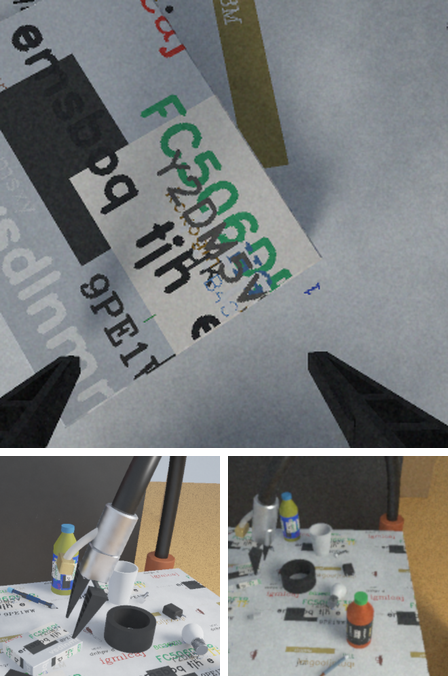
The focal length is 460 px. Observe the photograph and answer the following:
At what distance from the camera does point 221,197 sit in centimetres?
13.8

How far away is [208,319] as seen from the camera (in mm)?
134

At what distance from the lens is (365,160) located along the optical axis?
169mm

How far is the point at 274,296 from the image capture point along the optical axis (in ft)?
0.520

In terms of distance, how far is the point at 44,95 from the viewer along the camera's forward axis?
134 millimetres

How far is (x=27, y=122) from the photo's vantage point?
0.133 m

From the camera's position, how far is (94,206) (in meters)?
0.133

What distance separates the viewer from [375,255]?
16.5 cm

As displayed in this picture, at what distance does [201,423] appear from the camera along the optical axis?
150mm

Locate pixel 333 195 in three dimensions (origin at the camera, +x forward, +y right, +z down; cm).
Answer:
(16.6, 3.9, -1.0)
